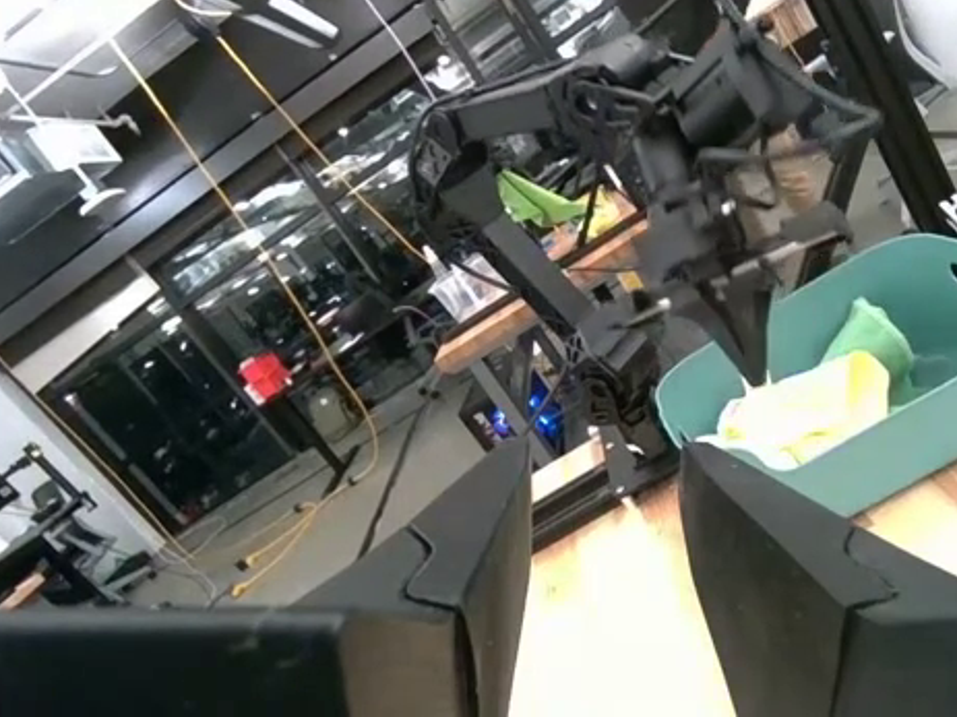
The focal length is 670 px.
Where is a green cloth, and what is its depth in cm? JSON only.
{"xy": [877, 333], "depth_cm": 57.3}
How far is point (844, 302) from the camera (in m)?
0.619
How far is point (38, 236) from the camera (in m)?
4.389
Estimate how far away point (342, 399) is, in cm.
475.9
